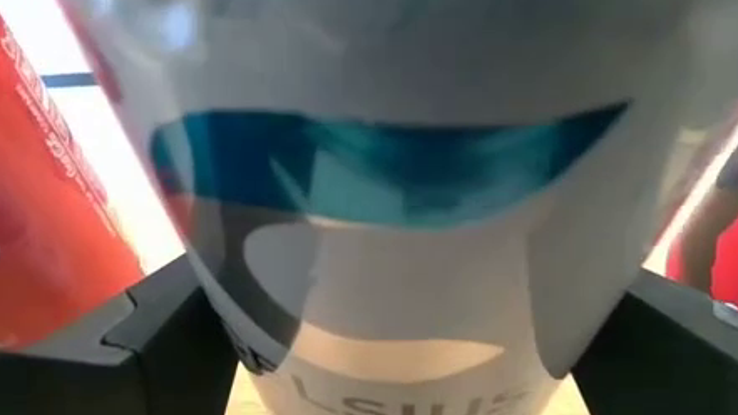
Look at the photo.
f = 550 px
Aligning the claw with the held can at (390,144) in the gripper's own frame takes 0.01 metres left and 0.04 metres up.
As far as I can tell, the held can at (390,144) is 0.04 metres from the camera.
